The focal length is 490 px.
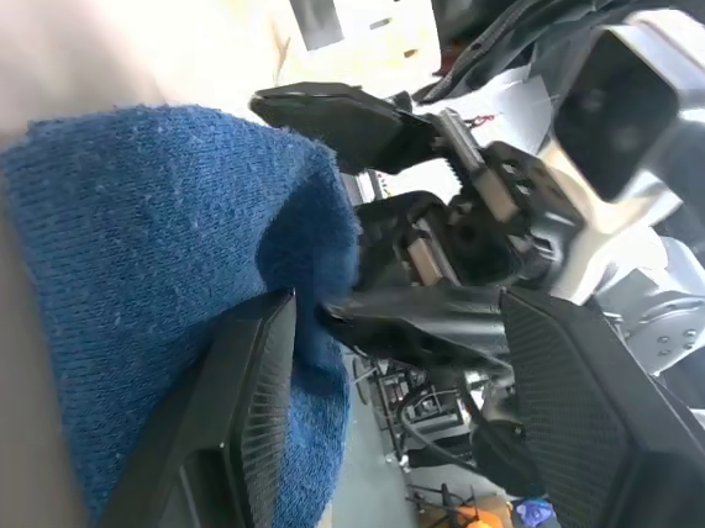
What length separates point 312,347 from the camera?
0.391ft

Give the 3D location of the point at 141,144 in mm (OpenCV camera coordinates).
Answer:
(-31, -17, 70)

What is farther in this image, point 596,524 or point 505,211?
point 505,211

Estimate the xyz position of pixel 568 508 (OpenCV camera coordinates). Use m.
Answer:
(0.032, 0.036, 0.071)

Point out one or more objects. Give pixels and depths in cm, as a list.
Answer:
- blue fabric (145, 280): 7.0 cm

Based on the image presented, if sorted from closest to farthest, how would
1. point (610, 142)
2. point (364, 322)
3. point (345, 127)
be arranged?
point (364, 322), point (610, 142), point (345, 127)

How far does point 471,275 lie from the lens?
6.39 inches

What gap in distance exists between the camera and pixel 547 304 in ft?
0.279

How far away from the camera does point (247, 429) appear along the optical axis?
6.6 centimetres

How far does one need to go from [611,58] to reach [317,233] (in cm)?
9.3

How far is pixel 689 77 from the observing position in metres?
0.117

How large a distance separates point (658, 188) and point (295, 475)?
4.95 inches

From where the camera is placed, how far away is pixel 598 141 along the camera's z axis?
0.139 metres

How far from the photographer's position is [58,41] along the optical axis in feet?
0.327

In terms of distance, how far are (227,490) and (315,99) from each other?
4.91 inches

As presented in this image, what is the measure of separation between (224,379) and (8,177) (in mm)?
42

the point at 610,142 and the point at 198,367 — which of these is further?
the point at 610,142

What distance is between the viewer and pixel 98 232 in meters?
0.067
